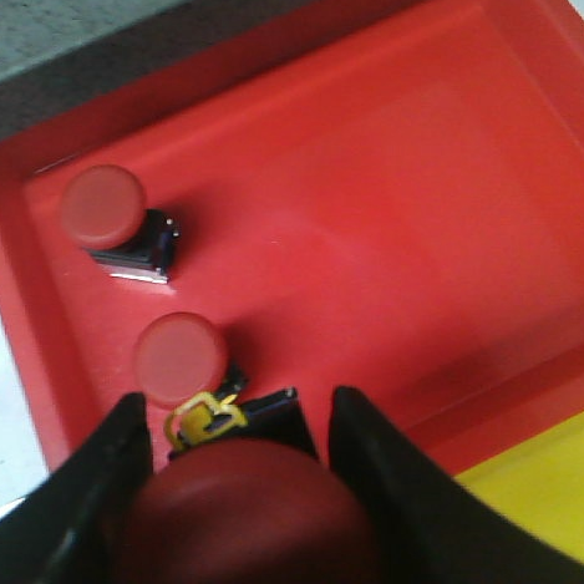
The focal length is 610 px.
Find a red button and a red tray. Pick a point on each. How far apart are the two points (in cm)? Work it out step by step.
Red button: at (105, 198), depth ≈ 26.2 cm
Red tray: at (404, 207), depth ≈ 32.3 cm
Gap across the image ≈ 14.4 cm
Depth gap = 32.3 − 26.2 = 6.1 cm
Straight-line distance = √(gap across the image² + depth gap²) = √(14.4² + 6.1²) = 15.6 cm
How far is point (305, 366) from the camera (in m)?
0.305
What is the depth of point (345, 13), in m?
0.332
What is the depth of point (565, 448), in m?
0.283
